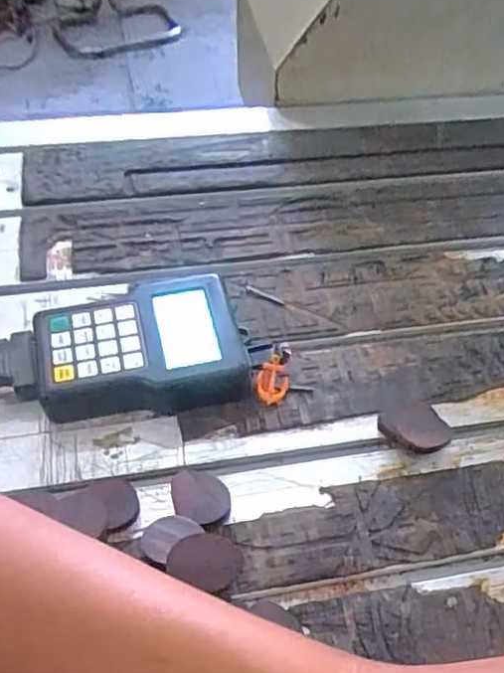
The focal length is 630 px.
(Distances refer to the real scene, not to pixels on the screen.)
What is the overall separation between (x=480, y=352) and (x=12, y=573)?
396 millimetres

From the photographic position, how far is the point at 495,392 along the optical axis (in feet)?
1.573

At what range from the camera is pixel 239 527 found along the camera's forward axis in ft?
1.307

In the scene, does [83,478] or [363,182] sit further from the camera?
[363,182]

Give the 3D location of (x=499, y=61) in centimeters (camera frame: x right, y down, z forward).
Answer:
(28.9, -31.3, 77.1)

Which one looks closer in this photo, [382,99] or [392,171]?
[392,171]

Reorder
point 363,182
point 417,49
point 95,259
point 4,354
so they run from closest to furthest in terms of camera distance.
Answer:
point 4,354 → point 95,259 → point 363,182 → point 417,49

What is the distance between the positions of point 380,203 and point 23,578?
1.651 feet

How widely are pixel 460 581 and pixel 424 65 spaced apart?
60.7 cm

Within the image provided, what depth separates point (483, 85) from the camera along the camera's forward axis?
781mm

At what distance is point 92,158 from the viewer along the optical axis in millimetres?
666

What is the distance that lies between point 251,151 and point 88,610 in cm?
54.5

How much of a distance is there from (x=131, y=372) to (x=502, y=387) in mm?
285

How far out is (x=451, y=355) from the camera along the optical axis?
0.505 m

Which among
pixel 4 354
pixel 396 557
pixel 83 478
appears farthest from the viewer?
pixel 4 354

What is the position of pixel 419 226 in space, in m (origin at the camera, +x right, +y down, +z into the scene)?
(0.161, -0.103, 0.616)

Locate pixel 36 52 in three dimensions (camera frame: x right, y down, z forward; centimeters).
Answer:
(-74.2, -96.5, 243.0)

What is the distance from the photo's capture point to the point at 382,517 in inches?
15.98

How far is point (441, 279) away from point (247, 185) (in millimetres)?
216

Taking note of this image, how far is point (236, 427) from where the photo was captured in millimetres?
456

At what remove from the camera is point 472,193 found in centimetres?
65.4

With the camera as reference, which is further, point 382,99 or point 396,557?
point 382,99

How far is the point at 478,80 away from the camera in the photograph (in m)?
0.779
